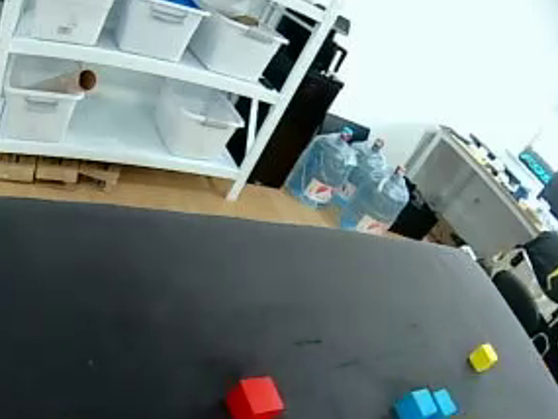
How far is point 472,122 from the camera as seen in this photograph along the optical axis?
276.8 cm

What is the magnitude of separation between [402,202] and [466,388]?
165.6 centimetres

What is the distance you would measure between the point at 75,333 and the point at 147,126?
153.1 cm

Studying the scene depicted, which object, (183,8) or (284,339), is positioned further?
(183,8)

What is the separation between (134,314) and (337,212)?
1.968m

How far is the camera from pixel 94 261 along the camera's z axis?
0.340 m

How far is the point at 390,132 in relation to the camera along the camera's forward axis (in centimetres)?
263.4

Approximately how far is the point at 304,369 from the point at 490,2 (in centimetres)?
276.8

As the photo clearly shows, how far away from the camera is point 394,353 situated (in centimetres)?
46.0

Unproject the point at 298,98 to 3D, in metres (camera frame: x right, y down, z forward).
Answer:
(0.097, -0.503, 1.829)

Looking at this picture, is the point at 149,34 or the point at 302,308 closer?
the point at 302,308

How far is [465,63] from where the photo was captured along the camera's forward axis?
8.024 feet

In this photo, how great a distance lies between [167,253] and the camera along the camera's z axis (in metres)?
0.396

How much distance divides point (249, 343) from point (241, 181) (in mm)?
1478

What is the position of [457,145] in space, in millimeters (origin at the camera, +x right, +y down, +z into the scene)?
(1159, -446, 2498)

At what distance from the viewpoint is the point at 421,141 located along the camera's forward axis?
9.033 feet

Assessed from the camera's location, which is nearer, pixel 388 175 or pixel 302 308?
pixel 302 308

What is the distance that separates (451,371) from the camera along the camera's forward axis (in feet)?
1.636

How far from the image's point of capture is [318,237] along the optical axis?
57.2 cm

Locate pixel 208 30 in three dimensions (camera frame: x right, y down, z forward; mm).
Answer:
(-239, -683, 1437)

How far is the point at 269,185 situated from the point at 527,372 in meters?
1.619

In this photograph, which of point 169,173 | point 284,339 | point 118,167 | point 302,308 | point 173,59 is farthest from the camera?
point 169,173

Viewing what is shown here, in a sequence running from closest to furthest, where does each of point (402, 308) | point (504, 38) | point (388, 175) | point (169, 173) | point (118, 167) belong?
point (402, 308) → point (118, 167) → point (169, 173) → point (388, 175) → point (504, 38)
